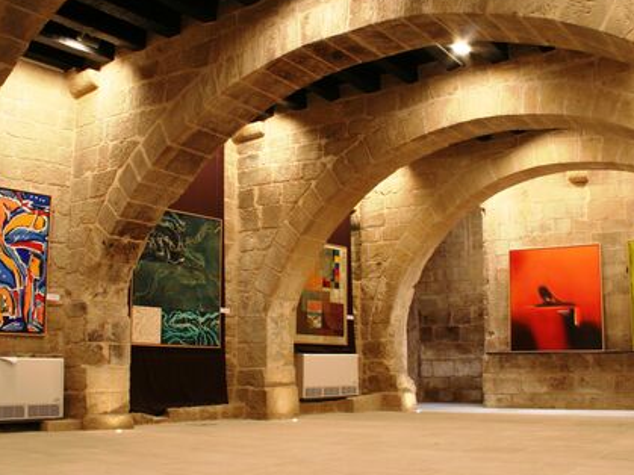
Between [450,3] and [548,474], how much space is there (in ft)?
8.92

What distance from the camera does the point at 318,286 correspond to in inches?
359

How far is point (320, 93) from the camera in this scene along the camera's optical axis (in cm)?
778

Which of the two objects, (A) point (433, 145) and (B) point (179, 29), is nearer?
(B) point (179, 29)

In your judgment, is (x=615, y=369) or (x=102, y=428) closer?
(x=102, y=428)

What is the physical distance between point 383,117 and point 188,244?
7.81 ft

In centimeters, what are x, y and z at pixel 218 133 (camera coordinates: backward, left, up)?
(-621, 80, 84)

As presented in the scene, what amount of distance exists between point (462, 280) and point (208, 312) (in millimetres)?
5844

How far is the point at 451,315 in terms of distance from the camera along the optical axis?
41.3ft

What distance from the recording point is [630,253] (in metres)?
9.96

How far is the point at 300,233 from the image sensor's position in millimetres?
7792

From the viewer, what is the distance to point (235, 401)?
7.90 metres

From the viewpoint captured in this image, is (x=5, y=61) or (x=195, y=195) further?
(x=195, y=195)

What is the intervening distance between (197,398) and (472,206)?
3.96 meters

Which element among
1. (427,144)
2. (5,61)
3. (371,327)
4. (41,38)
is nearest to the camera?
(5,61)

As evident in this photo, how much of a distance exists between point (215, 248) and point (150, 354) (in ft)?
4.47

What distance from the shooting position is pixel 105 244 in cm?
656

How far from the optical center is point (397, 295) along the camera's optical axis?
9368 millimetres

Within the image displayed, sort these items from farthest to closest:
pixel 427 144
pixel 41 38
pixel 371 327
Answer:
pixel 371 327 > pixel 427 144 > pixel 41 38

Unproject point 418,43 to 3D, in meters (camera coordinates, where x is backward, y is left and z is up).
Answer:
(-5.16, -0.69, 1.33)

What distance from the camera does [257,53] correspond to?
5602 mm

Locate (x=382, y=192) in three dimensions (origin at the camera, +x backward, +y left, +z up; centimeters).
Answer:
(-972, -83, 57)

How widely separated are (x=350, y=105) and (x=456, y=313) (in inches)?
227
